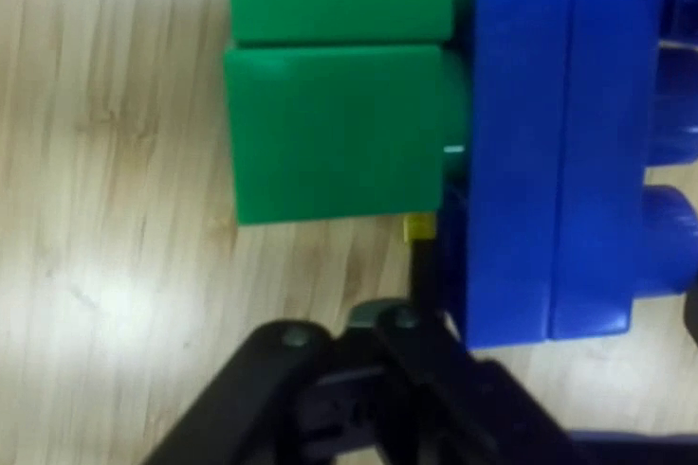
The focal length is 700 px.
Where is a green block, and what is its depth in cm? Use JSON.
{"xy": [339, 112], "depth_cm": 12.0}
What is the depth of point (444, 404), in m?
0.092
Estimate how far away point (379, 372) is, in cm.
11.5
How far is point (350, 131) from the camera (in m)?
0.122
